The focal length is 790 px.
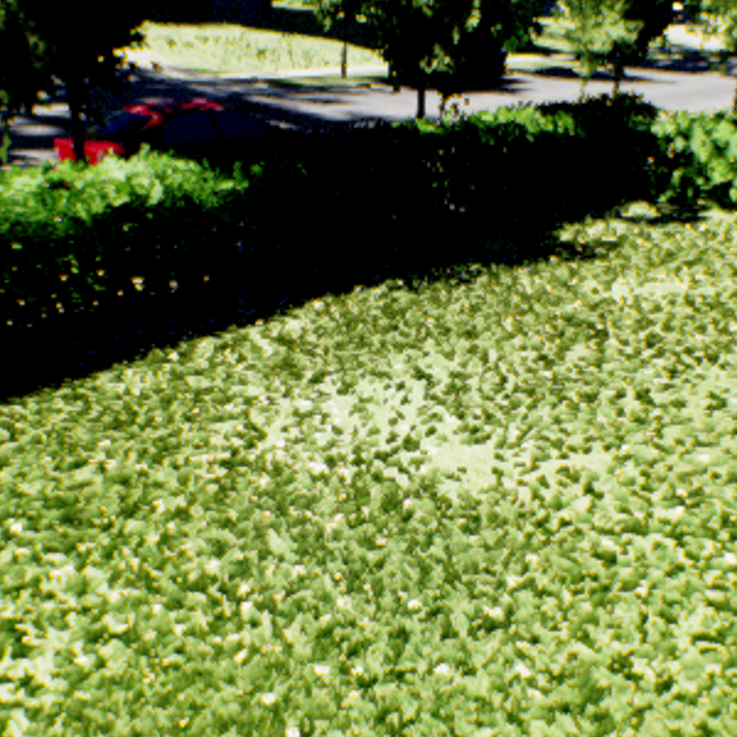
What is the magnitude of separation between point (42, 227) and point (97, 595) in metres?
4.58

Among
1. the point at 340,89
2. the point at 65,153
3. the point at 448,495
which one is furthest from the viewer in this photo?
the point at 340,89

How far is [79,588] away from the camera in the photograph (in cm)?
492

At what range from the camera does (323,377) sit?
7.76m

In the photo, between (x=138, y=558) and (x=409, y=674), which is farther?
(x=138, y=558)

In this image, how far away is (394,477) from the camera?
235 inches

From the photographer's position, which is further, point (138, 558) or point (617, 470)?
point (617, 470)

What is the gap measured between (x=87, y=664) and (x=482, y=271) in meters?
7.96

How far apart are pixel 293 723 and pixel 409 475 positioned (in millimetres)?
2454

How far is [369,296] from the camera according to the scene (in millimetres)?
10294

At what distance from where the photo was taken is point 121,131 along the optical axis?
12.8 m

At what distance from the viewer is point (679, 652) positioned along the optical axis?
13.5 ft

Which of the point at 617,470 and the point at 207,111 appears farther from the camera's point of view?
the point at 207,111

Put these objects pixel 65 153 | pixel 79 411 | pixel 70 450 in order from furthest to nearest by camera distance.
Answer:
pixel 65 153 → pixel 79 411 → pixel 70 450

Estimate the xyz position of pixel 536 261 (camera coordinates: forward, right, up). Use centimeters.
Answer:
(1142, 249, 155)

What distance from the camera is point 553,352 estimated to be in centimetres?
798

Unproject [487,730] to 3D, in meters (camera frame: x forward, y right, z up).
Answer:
(3.82, 0.60, -1.79)

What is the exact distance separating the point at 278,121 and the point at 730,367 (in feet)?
53.4

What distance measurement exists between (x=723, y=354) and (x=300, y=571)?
5079 millimetres

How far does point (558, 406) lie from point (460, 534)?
198cm

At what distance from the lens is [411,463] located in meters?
6.18

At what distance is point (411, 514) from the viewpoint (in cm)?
552

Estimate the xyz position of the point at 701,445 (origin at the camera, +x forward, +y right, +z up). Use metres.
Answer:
(6.16, 2.67, -0.63)
